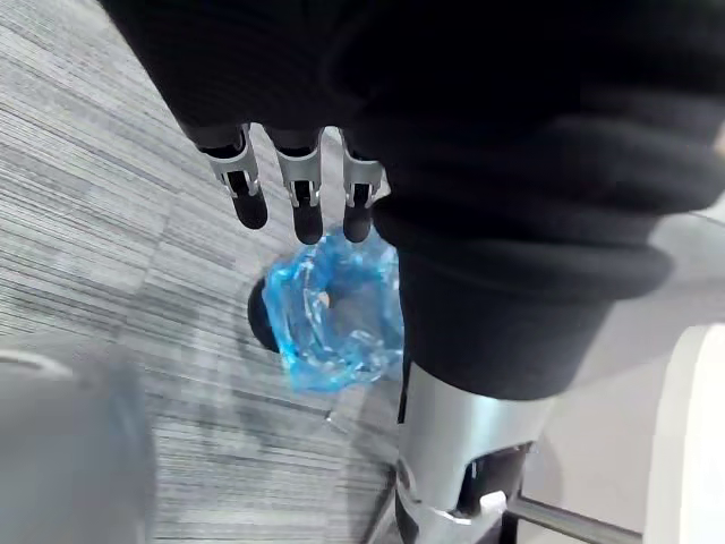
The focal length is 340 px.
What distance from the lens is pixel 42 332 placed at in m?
0.453

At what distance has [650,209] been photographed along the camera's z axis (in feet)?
0.156

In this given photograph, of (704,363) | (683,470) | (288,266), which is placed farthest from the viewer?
(288,266)

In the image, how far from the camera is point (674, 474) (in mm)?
257

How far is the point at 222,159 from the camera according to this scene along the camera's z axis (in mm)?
123

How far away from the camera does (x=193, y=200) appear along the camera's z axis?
0.582m

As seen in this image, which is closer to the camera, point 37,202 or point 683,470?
point 683,470

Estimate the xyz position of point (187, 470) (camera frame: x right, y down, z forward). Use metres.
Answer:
(-0.289, 0.296, 0.548)

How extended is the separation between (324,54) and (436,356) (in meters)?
0.055

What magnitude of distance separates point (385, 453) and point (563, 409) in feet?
1.920

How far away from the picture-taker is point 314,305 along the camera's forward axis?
1.409 ft

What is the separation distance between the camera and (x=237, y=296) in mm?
615

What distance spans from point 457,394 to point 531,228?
0.033m

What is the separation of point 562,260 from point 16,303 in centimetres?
62.2

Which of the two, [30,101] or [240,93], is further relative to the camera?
[30,101]

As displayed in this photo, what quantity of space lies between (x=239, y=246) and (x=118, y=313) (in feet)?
0.687

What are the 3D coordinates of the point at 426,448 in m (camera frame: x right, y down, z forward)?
(0.012, 0.034, 0.071)

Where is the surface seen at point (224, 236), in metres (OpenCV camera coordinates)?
(-0.257, -0.085, 0.610)

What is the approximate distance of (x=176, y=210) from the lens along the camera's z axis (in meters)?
0.565

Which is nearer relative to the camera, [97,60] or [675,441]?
[675,441]

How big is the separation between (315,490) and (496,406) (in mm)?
739

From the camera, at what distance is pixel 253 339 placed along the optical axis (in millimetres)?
628

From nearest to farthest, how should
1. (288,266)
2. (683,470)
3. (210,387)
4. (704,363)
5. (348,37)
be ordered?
(348,37), (683,470), (704,363), (288,266), (210,387)
